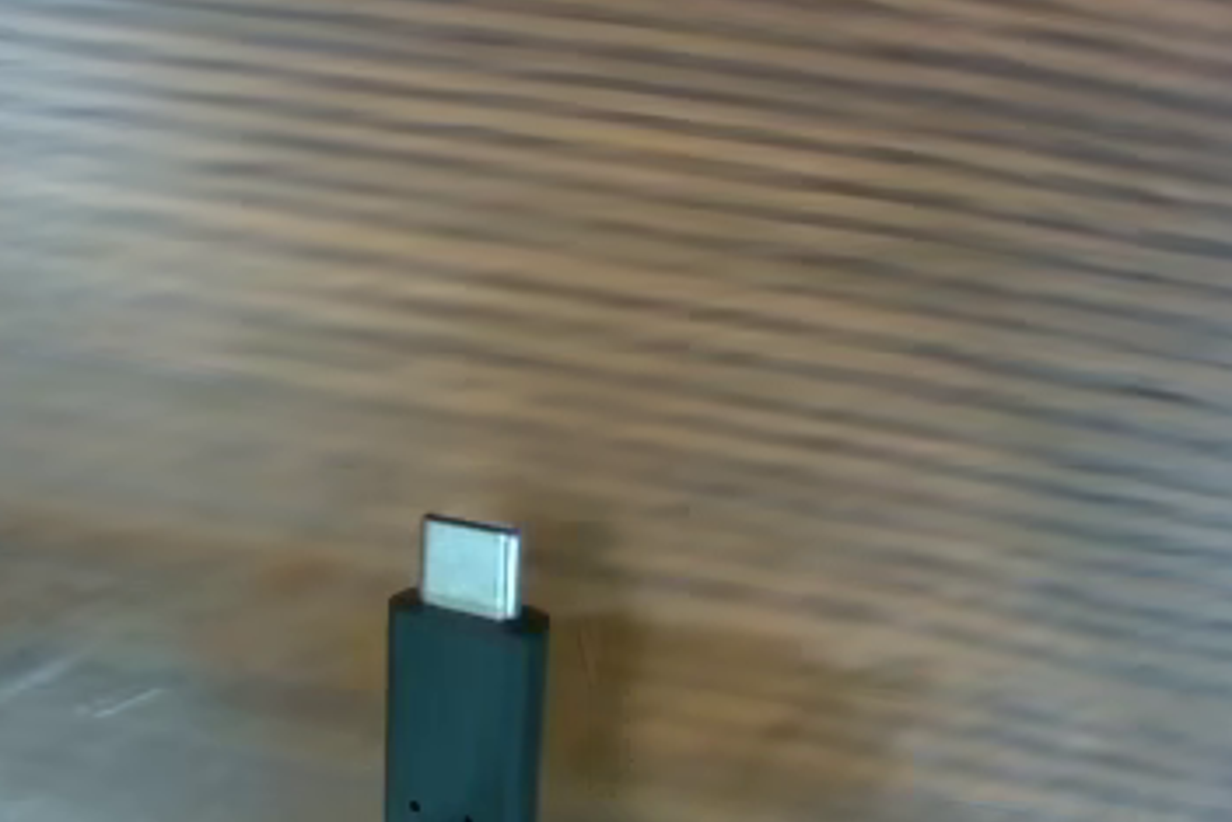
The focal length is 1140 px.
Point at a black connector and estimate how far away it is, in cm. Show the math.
Position in the image: (470, 638)
Endpoints: (390, 711), (540, 716)
Span in pixels = sqrt((540 - 390)^2 + (716 - 711)^2) = 150 px
Physical span ≈ 1.2 cm
Distance from the camera = focal length * physical span / span in pixels = 1140 * 1.2 / 150 = 9.1 cm
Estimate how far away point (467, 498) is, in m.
0.09
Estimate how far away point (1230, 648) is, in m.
0.09
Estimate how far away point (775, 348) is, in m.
0.09
